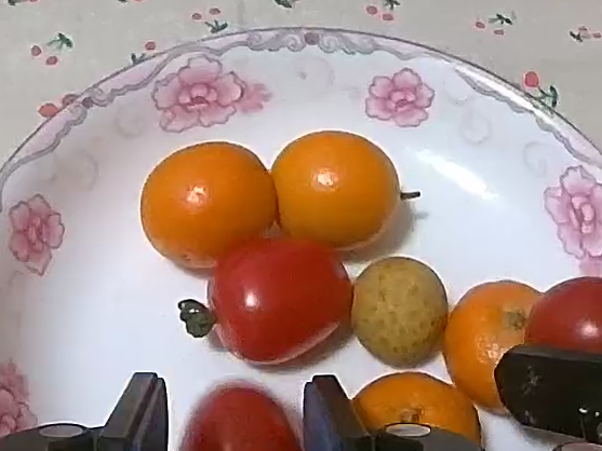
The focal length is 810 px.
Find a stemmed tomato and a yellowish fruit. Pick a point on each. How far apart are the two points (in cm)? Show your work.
Stemmed tomato: pixel (276, 298), depth ≈ 19.2 cm
Yellowish fruit: pixel (399, 308), depth ≈ 19.5 cm
Difference in the image plane ≈ 3.1 cm
Depth difference = 19.5 - 19.2 = 0.3 cm
Straight-line distance = √(difference in the image plane² + depth difference²) = √(3.1² + 0.3²) = 3.1 cm
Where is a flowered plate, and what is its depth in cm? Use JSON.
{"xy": [30, 228], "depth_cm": 20.9}
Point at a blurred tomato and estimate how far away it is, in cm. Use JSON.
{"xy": [238, 448], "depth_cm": 17.0}
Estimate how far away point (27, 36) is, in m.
0.283
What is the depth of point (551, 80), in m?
0.272
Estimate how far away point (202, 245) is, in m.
0.205
